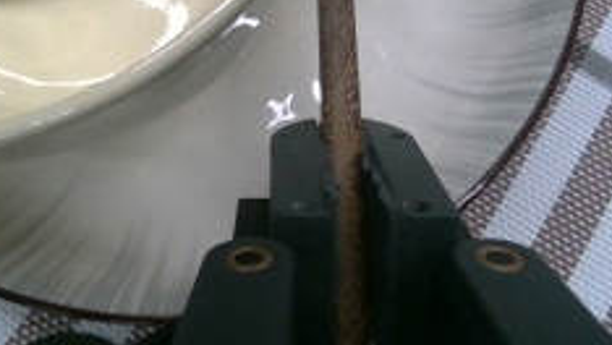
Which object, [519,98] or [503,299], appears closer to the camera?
[503,299]

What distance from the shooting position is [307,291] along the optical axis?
3.08 inches

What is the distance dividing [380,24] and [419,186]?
0.233ft

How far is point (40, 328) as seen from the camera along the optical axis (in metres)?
0.134

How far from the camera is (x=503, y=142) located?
0.370ft

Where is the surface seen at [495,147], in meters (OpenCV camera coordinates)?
(0.037, -0.005, 0.113)

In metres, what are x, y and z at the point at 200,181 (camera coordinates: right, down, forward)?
(-0.025, 0.002, 0.133)

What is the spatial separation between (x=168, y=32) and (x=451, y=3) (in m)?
0.071

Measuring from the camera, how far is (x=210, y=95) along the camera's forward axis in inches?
5.38

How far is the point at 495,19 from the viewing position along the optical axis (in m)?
0.135

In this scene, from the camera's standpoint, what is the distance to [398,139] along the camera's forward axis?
0.097 m

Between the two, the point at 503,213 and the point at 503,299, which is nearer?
the point at 503,299

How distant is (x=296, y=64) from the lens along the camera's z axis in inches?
5.47

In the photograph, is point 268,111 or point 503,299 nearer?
point 503,299

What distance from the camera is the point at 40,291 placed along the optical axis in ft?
0.344

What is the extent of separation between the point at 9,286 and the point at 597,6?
158 millimetres

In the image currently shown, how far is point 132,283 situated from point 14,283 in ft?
0.070

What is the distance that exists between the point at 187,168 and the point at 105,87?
2.57 inches

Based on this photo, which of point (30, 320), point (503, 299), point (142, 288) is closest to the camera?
point (503, 299)

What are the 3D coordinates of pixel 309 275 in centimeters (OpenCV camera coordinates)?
(0.0, 1.4, 7.8)

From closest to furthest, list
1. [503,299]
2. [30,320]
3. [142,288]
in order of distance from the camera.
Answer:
1. [503,299]
2. [142,288]
3. [30,320]

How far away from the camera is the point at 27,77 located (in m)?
0.132
